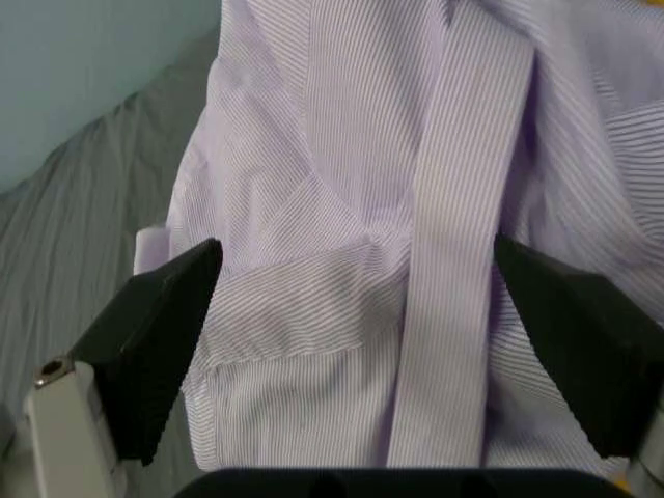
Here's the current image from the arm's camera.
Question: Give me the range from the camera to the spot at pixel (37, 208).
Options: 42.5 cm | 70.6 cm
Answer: 70.6 cm

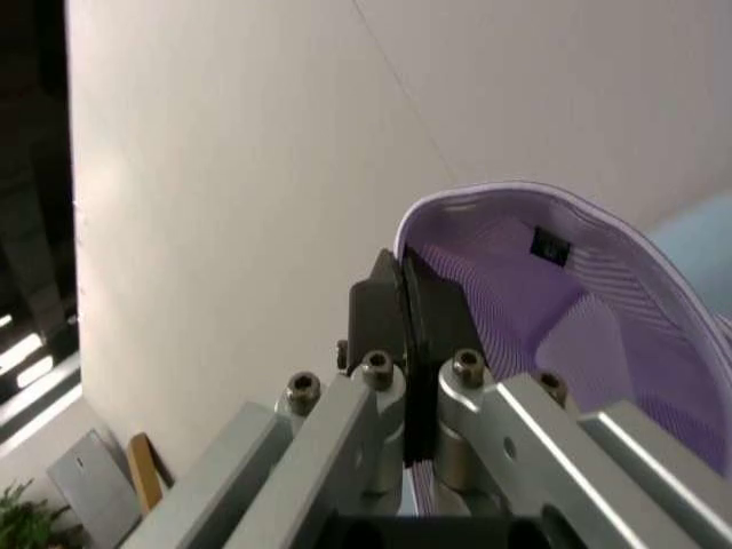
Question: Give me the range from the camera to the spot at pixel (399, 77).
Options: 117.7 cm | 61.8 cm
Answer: 61.8 cm

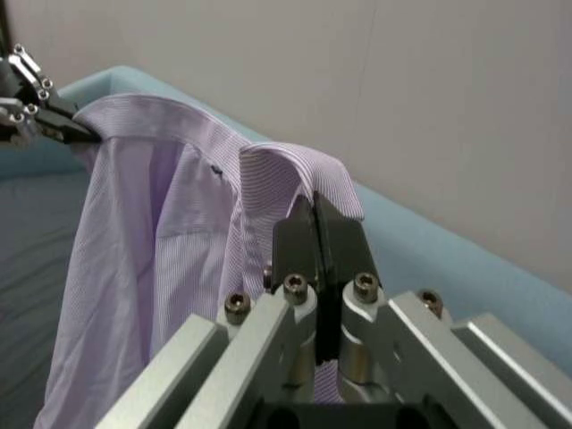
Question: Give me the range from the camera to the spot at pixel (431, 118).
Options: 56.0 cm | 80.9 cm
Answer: 56.0 cm

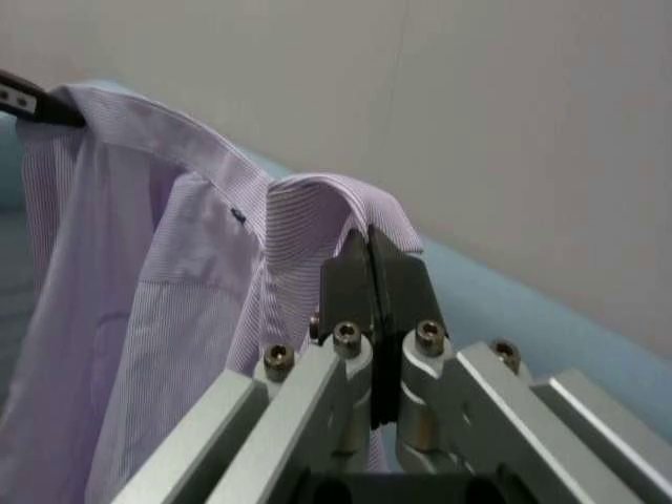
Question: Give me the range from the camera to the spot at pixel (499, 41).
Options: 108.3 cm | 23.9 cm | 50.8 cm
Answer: 50.8 cm

